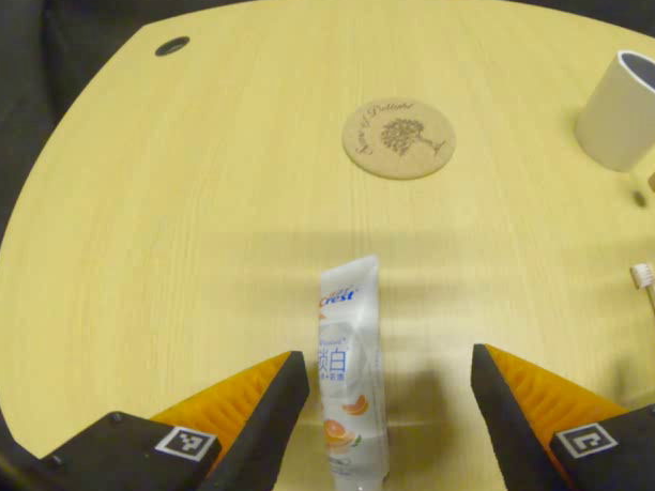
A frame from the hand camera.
From the camera's viewpoint, the closer of the spot at pixel [117, 81] and the spot at pixel [490, 463] is the spot at pixel [490, 463].
The range from the camera to the spot at pixel [395, 227] is 248 mm.
The estimated depth of the spot at pixel [204, 428] from the camera is 95 mm.
distance from the spot at pixel [395, 227] to the spot at pixel [204, 428] is roughly 198 mm
Comparing the spot at pixel [567, 254] and the spot at pixel [300, 9], the smaller distance from the camera belongs to the spot at pixel [567, 254].
The distance between the lens and the spot at pixel [322, 112] is 315 mm.
The spot at pixel [322, 112] and the spot at pixel [300, 9] are 329 mm apart.
